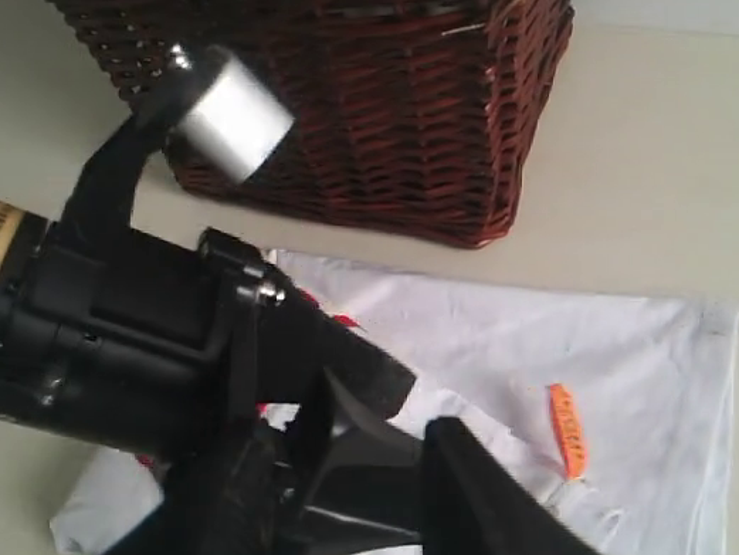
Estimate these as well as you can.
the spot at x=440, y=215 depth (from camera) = 48.3 cm
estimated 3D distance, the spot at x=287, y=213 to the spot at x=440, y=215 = 13.1 cm
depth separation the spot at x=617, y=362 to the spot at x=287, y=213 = 10.7 cm
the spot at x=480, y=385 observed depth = 45.1 cm
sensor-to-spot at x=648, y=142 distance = 52.1 cm
